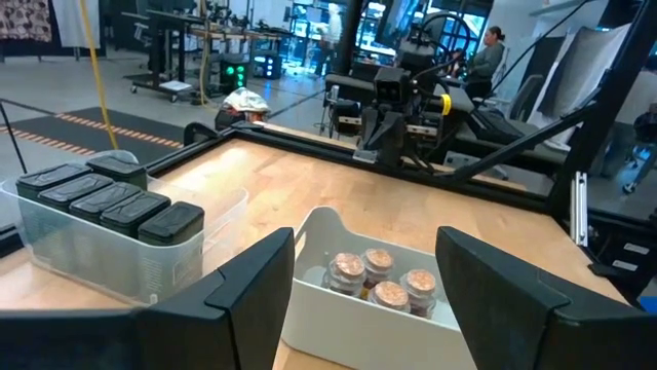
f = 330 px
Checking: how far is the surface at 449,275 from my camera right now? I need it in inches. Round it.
4 inches
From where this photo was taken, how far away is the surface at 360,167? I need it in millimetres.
745 millimetres
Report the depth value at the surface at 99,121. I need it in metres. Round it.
3.05 metres
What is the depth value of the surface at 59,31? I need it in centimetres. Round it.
492 centimetres
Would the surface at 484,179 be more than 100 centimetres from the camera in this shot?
no
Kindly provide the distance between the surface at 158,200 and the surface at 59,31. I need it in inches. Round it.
255 inches
